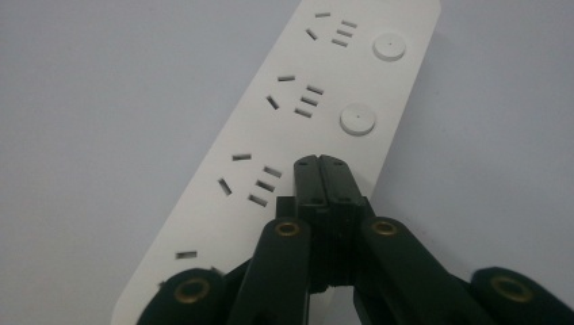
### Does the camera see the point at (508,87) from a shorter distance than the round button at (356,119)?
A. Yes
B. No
B

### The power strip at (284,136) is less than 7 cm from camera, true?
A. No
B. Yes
A

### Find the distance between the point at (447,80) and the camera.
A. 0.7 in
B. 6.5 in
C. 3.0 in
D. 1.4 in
B

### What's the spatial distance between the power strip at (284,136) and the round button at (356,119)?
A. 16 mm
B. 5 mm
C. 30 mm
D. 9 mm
C

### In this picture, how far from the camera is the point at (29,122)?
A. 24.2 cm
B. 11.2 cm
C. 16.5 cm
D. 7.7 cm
C

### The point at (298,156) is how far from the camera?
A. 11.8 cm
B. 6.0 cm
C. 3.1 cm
A

